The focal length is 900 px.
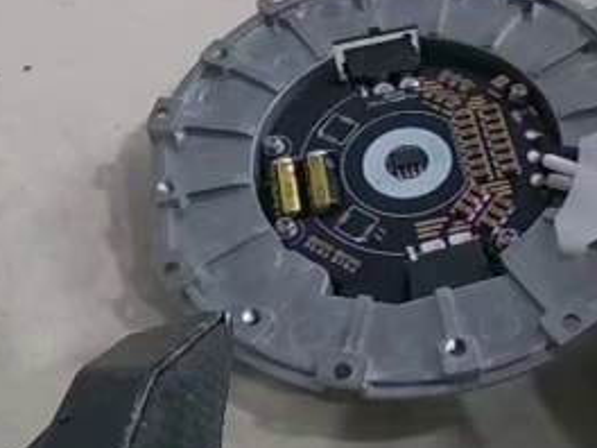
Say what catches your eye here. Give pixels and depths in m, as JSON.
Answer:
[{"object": "matt grey ribbed metal lid", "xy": [403, 184], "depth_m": 0.149}]

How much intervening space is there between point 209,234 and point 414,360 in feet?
0.133

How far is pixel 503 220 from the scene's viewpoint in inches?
5.54

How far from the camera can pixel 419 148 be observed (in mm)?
152

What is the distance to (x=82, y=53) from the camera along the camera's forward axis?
199mm

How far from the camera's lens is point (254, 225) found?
146 millimetres

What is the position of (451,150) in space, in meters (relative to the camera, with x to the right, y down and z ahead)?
(0.026, -0.012, 0.152)

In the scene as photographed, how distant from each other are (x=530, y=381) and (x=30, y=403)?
3.02 inches

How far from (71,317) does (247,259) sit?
1.17 inches

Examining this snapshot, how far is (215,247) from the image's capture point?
0.143 meters

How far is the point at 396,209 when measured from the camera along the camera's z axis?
14.7 centimetres

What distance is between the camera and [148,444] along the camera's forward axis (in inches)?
3.19

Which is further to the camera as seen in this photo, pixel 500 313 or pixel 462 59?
pixel 462 59

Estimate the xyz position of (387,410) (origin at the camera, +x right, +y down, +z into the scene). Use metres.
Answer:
(0.014, 0.029, 0.136)

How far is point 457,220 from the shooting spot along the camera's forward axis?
5.63 inches

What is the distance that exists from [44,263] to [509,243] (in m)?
0.077
